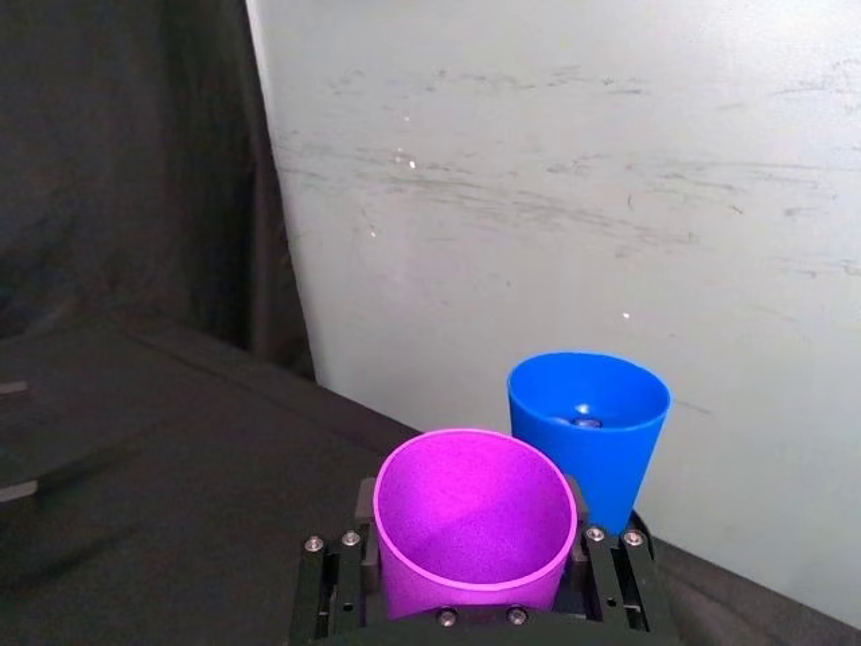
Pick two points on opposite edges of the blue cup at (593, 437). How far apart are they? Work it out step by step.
Actual size ≈ 5.5 cm
Endpoints: (509, 407), (651, 459)
Size in the image = sqrt((651 - 509)^2 + (459 - 407)^2) = 151 px
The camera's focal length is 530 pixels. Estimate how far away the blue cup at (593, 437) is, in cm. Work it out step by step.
Depth = focal length * actual size / size in the image = 530 * 5.5 / 151 = 19.3 cm
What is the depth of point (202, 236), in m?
0.824
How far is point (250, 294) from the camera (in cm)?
92.7
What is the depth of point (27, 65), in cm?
61.5
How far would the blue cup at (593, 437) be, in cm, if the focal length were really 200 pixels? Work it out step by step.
Depth = focal length * actual size / size in the image = 200 * 5.5 / 151 = 7.3 cm
